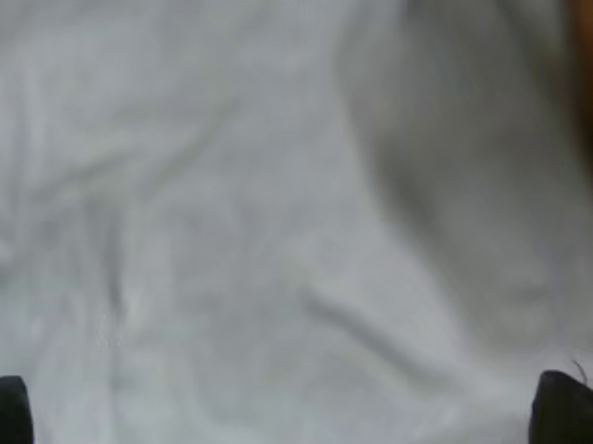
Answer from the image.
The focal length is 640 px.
(1) Checking: how far is the flat cloth at <204, 180> from my camera right now? No need to be exact.
Solution: 0.21 meters or so.
(2) Estimate the camera's range to point <460, 353>. No need to be exact.
Solution: Looks like 0.19 meters.
(3) Quick one: depth of point <304, 67>? No need to be exact.
Solution: That's 0.20 meters.
(4) Find the distance between point <304, 67> and the flat cloth at <204, 180>. No need to be exact.
Solution: About 0.05 meters, straight-line.
